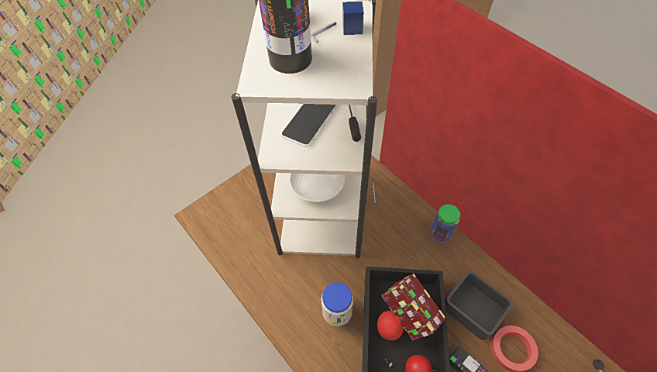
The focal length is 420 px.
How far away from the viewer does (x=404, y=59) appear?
1.559m

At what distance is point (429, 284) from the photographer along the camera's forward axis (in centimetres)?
116.7

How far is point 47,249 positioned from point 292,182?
6.134 feet

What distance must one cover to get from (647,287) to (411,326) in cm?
82.4

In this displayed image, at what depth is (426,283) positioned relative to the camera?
1167mm

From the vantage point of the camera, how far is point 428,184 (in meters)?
1.929

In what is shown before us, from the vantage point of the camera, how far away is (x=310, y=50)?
71.5cm

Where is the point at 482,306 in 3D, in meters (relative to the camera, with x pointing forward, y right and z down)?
(1.131, 0.411, 0.322)

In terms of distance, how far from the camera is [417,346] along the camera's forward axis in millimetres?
1080

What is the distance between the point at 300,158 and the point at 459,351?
617mm

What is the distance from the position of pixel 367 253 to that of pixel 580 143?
67.4 cm

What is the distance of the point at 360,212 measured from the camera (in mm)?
990

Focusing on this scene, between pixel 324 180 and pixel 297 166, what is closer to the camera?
pixel 297 166

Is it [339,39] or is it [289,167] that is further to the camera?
[289,167]

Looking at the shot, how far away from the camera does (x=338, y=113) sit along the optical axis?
0.947m

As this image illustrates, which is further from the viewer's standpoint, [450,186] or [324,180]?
[450,186]

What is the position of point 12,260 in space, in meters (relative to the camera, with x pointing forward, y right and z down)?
(2.229, -1.665, 0.389)
